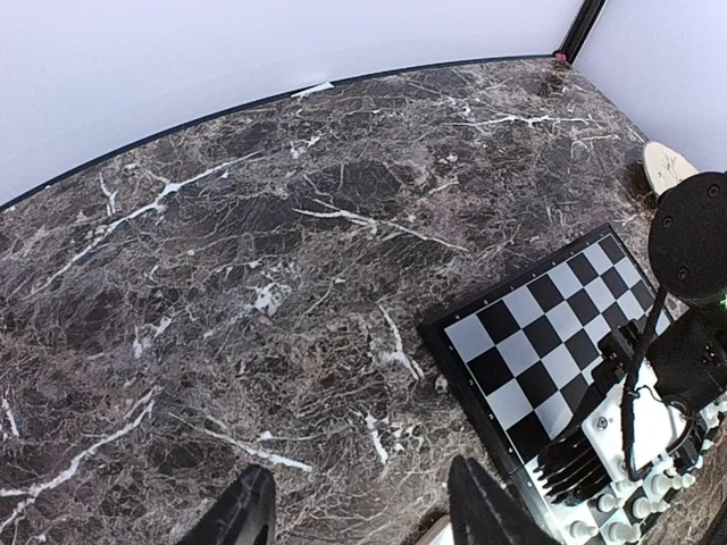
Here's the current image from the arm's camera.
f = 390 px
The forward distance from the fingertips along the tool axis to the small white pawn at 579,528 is 6.4 cm.
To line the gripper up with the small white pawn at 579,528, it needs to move 17.6 cm to the right.
